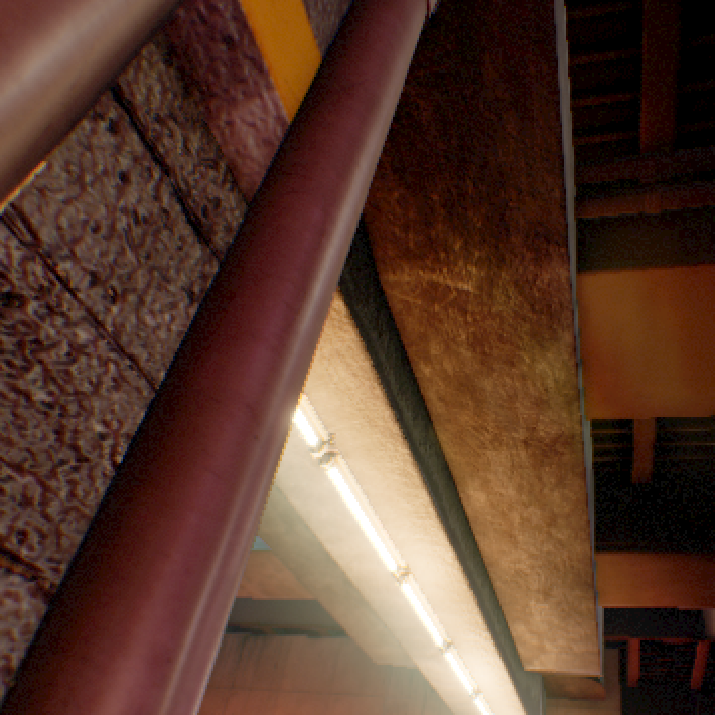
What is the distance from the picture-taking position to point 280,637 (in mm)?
18227

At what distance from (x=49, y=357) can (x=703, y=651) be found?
1834 centimetres

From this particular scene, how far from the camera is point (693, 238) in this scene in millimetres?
5408

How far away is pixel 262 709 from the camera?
16.9 m

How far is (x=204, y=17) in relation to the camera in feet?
4.99

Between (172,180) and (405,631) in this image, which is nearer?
(172,180)

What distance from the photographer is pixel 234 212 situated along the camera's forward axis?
1676mm

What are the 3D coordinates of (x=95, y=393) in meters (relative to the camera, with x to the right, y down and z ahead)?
(-0.44, 0.07, 1.20)

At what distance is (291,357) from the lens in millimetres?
1076

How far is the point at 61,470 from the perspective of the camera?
1.12 meters

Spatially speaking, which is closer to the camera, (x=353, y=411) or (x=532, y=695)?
(x=353, y=411)

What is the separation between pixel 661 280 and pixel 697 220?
712 mm

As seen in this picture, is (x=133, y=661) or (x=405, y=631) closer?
(x=133, y=661)

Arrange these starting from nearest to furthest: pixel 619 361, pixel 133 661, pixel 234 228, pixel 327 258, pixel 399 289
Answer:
1. pixel 133 661
2. pixel 327 258
3. pixel 234 228
4. pixel 399 289
5. pixel 619 361

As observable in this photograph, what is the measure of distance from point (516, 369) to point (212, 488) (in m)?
4.77

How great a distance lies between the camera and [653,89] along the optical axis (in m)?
5.57

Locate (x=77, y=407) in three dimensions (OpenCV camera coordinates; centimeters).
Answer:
(-45, 9, 116)

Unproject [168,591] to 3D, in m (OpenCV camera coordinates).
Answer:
(-0.22, 0.28, 0.79)

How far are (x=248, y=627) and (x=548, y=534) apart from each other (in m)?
15.5

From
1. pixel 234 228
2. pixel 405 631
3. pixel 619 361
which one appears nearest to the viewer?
pixel 234 228

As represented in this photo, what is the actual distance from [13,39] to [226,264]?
21.9 inches

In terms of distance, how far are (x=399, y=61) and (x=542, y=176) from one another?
276 centimetres

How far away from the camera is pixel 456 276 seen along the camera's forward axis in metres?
4.82
